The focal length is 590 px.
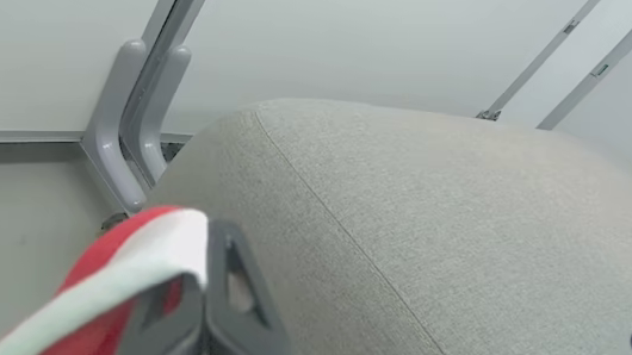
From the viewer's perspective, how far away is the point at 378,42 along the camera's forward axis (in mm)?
1112

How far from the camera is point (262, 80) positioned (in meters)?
0.993

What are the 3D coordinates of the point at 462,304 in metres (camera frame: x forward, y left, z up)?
(0.461, -0.109, -0.097)

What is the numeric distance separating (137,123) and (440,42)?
0.673 metres

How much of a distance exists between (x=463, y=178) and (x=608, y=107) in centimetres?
103.7

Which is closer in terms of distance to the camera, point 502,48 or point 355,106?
point 355,106

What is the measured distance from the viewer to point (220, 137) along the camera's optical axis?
22.61 inches

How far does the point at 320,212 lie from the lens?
500 millimetres

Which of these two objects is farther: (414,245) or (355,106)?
(355,106)

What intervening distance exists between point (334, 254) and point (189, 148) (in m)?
0.216

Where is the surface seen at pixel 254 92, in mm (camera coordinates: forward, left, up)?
(1000, 106, 147)

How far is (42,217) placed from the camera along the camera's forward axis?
2.460 feet

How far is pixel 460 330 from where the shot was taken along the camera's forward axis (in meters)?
0.445

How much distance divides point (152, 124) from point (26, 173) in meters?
0.200

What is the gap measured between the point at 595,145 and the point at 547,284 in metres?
0.833

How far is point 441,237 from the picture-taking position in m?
0.513

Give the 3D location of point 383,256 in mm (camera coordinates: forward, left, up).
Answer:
(476, -52, -64)

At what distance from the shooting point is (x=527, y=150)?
2.847ft

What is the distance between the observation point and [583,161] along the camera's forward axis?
1.006 metres

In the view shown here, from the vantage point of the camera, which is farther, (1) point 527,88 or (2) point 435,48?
(1) point 527,88

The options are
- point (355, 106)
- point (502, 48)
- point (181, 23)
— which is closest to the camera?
point (355, 106)

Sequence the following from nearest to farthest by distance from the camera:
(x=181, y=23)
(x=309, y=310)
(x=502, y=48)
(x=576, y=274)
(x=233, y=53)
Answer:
(x=309, y=310) → (x=576, y=274) → (x=181, y=23) → (x=233, y=53) → (x=502, y=48)

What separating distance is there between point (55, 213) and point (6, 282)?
14.6 cm
